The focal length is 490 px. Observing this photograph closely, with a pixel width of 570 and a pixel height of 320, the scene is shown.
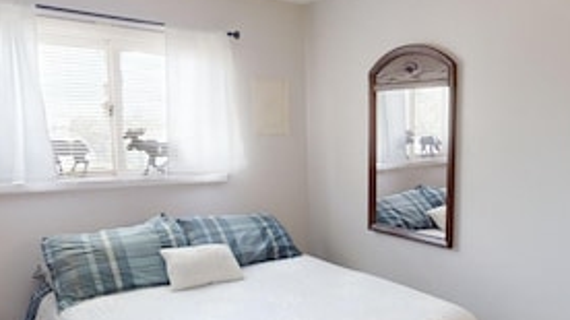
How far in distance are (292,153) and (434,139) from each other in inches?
52.7

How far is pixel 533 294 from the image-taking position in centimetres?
212

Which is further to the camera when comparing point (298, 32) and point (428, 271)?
point (298, 32)

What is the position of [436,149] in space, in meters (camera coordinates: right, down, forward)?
(0.86, -0.06, 2.63)

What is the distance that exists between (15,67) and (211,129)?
104 centimetres

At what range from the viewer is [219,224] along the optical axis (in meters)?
3.10

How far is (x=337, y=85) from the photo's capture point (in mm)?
3449

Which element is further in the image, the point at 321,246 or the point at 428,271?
the point at 321,246

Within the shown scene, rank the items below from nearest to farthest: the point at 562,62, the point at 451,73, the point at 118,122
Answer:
the point at 562,62, the point at 451,73, the point at 118,122

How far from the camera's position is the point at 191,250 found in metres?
2.76

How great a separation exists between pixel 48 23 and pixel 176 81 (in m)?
0.69

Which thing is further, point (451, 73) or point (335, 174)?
point (335, 174)

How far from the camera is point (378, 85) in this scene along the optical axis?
3068 mm

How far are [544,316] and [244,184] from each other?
84.4 inches

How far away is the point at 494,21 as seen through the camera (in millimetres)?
2276

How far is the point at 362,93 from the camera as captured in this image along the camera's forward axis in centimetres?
323

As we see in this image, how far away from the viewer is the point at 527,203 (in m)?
2.14

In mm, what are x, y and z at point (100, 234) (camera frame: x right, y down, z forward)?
(-911, 395, 2832)

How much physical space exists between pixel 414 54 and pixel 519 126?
0.81 m

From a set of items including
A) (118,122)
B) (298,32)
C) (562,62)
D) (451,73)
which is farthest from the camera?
(298,32)

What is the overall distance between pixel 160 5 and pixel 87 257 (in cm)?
152

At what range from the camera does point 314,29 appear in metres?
3.65

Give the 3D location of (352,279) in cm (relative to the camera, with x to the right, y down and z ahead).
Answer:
(37, 63, 253)
